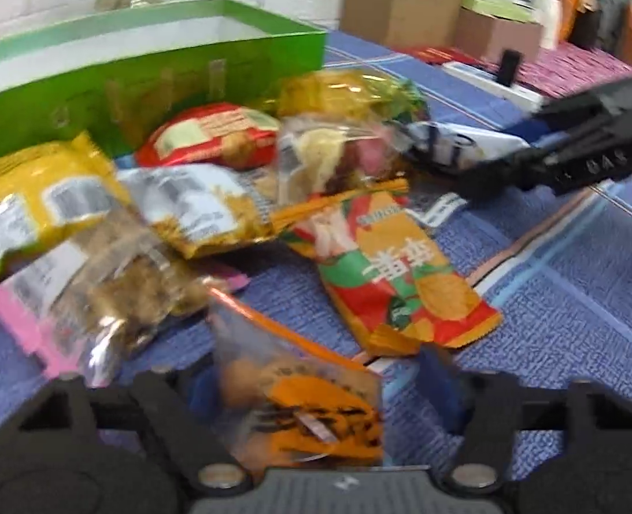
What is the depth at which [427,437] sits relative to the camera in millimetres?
146

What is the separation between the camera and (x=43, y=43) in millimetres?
330

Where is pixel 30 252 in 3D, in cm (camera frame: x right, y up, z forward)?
(-13.0, 0.1, 16.4)

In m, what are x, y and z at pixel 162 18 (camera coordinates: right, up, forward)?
(-0.171, 0.254, 0.393)

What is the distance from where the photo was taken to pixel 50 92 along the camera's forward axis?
20.9cm

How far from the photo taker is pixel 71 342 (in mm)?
136

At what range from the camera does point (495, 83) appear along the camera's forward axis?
67.2 cm

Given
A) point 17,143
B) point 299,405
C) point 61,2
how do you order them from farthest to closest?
point 61,2, point 17,143, point 299,405

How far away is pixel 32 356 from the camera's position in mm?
150

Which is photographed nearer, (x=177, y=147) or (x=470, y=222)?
(x=177, y=147)

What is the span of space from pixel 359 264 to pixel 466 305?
55 mm

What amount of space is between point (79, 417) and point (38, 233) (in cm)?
12.8

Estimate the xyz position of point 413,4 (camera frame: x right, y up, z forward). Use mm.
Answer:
(197, 532, 781)

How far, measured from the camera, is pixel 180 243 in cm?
16.4

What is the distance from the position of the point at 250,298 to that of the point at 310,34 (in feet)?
0.698

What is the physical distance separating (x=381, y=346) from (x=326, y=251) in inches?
1.76

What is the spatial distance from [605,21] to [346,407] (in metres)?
2.667

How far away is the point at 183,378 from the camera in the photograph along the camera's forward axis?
0.107 m

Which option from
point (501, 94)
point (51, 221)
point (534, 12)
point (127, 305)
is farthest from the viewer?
point (534, 12)

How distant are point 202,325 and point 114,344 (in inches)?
1.67

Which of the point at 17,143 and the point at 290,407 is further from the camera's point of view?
the point at 17,143

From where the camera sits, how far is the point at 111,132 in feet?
0.829
